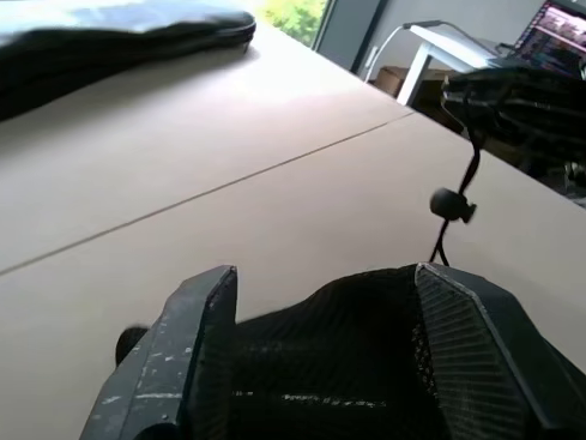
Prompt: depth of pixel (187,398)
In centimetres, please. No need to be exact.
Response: Approximately 6 cm.

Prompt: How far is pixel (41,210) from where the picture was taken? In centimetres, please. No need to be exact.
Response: Approximately 26 cm.

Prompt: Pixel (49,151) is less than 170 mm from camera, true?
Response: Nope.

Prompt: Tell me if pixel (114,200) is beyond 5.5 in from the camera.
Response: Yep.

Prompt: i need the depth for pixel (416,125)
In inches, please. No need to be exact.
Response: Approximately 25 in.

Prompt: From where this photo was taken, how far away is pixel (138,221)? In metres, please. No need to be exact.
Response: Approximately 0.28 m.

